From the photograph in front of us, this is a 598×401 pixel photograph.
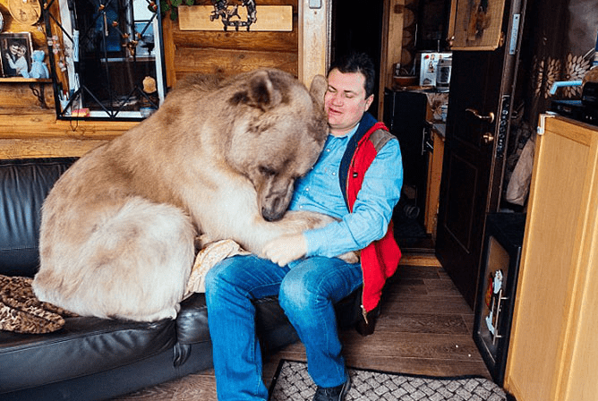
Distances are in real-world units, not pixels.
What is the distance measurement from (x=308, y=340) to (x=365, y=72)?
1193mm

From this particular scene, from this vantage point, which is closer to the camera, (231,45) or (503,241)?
(503,241)

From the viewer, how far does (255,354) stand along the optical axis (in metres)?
2.00

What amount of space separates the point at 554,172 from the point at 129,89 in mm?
3588

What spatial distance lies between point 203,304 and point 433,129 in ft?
9.73

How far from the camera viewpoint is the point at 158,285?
198 cm

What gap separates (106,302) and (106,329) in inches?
4.5

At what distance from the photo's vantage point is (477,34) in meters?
3.06

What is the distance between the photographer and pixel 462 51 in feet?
11.0

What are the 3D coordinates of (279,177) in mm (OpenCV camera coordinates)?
(-81, -94, 2017)

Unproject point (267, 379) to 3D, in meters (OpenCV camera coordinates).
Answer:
(-0.16, 0.90, 2.40)

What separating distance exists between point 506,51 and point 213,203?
5.75ft

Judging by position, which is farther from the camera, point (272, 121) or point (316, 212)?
point (316, 212)

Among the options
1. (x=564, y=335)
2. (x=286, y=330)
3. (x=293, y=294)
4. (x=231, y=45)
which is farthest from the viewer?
(x=231, y=45)

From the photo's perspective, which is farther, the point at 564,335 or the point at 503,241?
the point at 503,241

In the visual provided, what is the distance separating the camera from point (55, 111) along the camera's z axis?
4.32 metres

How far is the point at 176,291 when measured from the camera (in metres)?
2.04

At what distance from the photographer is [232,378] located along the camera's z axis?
1929mm

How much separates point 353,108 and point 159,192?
0.93 metres

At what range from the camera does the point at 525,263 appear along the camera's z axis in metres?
2.11

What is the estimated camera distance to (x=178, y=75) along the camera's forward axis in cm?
408

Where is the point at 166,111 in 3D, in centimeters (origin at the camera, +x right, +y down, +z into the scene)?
(-59, -40, 215)

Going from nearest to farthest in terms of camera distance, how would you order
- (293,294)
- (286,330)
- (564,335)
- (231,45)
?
(564,335) → (293,294) → (286,330) → (231,45)
